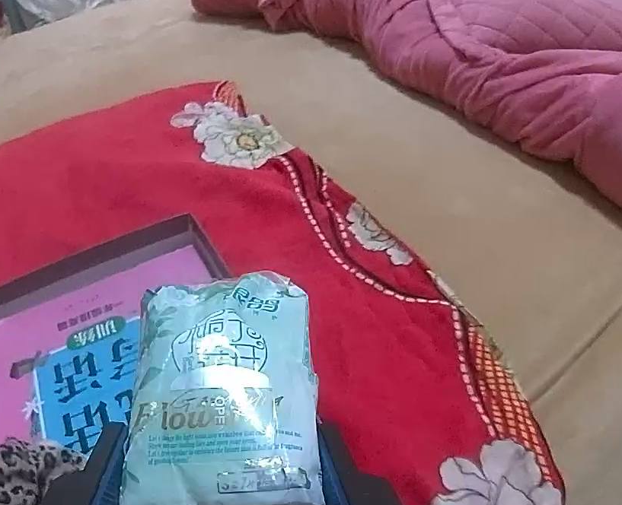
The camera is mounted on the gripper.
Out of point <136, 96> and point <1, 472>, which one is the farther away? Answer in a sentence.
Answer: Point <136, 96> is further.
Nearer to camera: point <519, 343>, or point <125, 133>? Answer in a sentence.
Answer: The nearer one is point <519, 343>.
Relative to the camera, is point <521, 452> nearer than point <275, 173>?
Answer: Yes.
